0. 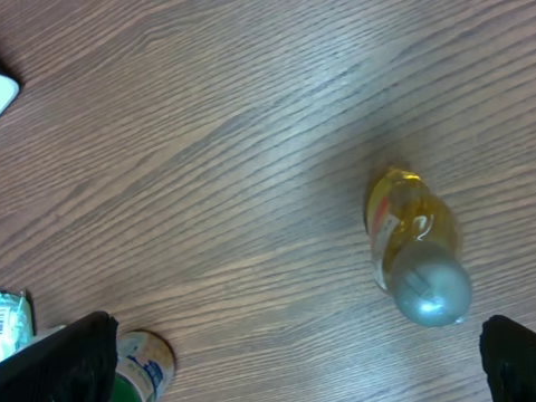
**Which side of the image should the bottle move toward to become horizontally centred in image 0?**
left

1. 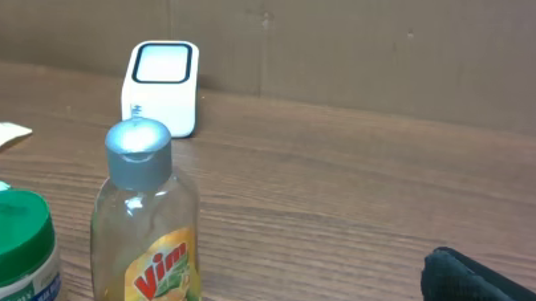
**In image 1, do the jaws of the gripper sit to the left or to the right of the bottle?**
right

